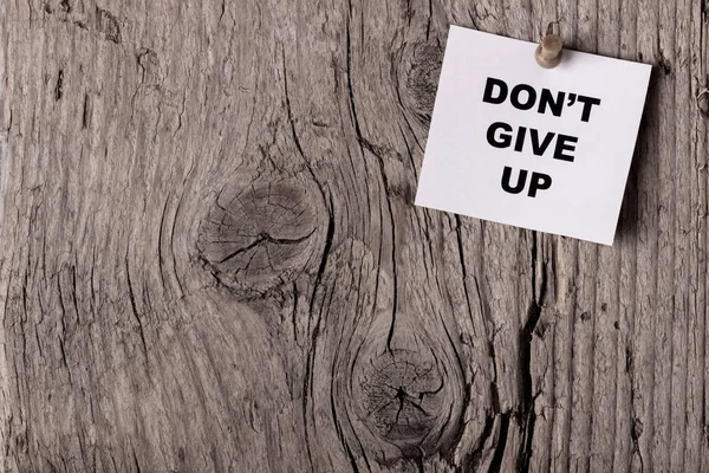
Q1. How much jaw opening does the gold push pin require? A rough figure will do.
A1. Just about 1cm.

Q2. Width across the white paper note at (x=532, y=137), please. A rough figure will do.
A2. About 8cm across.

Q3. what depth is the white paper note at (x=532, y=137) at
A rough figure will do.
A3. Around 48cm.

